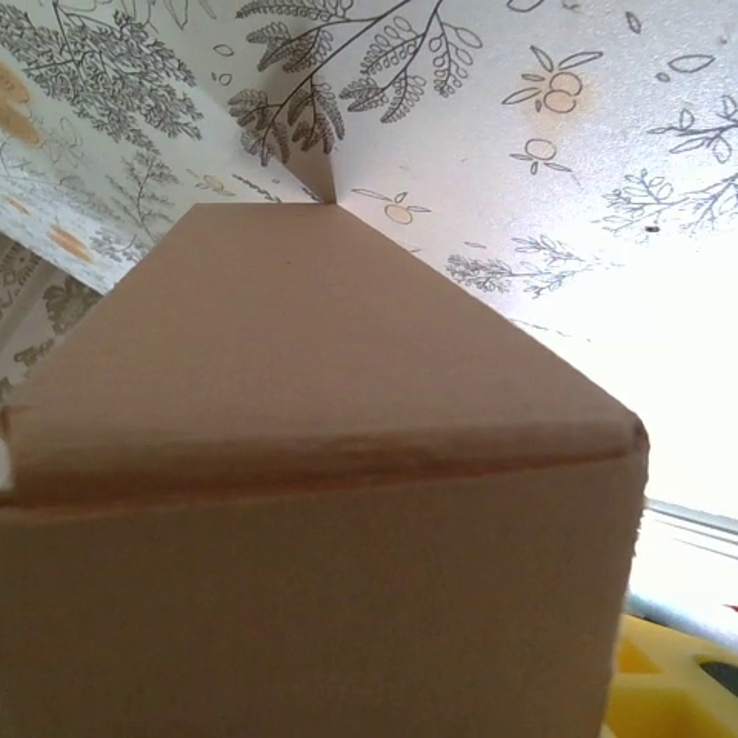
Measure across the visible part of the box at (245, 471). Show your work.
Physical span ≈ 4.8 cm
Opposite edges: (16, 471), (644, 471)
Span in pixels = 644 − 16 = 628 px
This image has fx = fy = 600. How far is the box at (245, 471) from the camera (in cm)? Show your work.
Distance from the camera = focal length × physical span / span in pixels = 600 × 4.8 / 628 = 4.6 cm
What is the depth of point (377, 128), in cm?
12.9
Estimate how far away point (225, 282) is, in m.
0.086
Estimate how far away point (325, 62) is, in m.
0.118
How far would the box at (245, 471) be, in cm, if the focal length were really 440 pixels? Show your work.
Distance from the camera = focal length × physical span / span in pixels = 440 × 4.8 / 628 = 3.4 cm
